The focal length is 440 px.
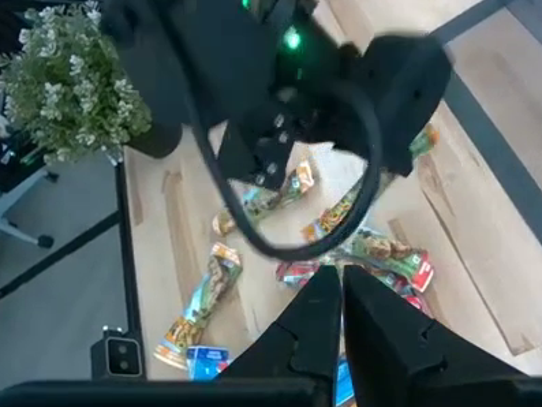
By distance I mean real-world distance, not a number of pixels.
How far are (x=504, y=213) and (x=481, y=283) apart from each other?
65 millimetres

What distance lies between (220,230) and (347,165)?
0.165m

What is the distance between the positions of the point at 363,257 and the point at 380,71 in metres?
0.210

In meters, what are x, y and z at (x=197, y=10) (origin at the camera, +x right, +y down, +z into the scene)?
(-0.029, -0.076, 0.179)

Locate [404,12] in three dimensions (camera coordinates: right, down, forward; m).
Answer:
(0.159, -0.226, 0.517)

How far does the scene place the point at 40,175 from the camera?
96.80 inches

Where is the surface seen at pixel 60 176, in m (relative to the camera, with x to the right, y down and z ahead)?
(-1.095, -0.138, 2.415)

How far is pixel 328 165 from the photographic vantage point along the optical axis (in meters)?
0.489

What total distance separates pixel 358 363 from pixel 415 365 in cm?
2.8

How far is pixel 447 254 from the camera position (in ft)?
1.258

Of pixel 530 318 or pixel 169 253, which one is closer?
pixel 530 318

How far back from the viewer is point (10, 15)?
1.926 feet

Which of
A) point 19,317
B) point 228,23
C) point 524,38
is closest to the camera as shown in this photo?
point 228,23

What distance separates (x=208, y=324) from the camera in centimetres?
49.1

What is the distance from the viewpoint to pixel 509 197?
1.226 feet

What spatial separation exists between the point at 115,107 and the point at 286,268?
0.259 metres

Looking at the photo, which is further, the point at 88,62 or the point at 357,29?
the point at 357,29

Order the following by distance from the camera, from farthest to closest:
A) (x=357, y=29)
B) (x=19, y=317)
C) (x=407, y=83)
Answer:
1. (x=19, y=317)
2. (x=357, y=29)
3. (x=407, y=83)

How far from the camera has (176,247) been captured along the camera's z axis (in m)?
0.563

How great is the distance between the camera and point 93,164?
229.7 centimetres

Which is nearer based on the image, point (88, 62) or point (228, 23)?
point (228, 23)

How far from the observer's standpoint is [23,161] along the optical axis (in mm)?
825

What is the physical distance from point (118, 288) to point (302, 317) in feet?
6.215
